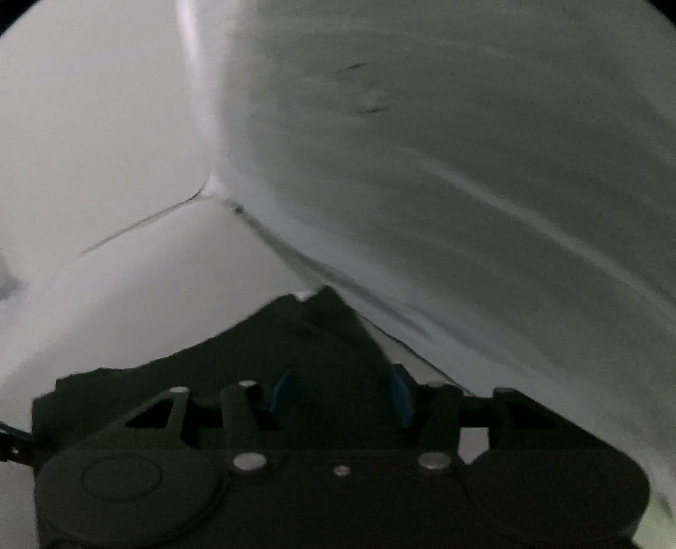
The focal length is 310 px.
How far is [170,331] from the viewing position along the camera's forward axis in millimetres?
240

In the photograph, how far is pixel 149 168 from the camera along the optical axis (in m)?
0.40

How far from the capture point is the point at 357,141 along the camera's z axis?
21.4 cm

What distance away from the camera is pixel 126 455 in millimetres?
48

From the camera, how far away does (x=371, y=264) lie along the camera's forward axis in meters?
0.25

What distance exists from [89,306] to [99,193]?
23.2cm

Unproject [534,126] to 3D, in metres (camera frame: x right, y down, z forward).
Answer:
(0.089, -0.078, 0.109)

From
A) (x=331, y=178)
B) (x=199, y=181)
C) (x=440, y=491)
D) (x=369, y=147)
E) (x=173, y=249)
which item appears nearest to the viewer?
(x=440, y=491)

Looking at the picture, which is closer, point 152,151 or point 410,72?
point 410,72

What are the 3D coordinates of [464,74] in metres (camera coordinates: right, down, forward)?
(0.064, -0.114, 0.123)

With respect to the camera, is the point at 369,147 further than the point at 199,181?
No

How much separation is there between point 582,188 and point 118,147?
54.8cm

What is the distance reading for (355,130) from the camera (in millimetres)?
210

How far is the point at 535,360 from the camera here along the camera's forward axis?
167 millimetres

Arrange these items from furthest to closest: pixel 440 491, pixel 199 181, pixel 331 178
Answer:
pixel 199 181
pixel 331 178
pixel 440 491

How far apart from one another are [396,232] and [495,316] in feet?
0.29

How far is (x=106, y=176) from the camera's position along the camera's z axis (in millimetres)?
367

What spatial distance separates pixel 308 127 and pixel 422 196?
0.13m

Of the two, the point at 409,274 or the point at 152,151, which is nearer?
the point at 409,274

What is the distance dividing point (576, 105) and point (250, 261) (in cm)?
30.0

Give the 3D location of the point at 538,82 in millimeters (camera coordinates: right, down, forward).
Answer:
(88, -95, 96)

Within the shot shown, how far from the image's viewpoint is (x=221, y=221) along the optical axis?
15.21 inches

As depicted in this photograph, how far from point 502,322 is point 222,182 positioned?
42.7 cm
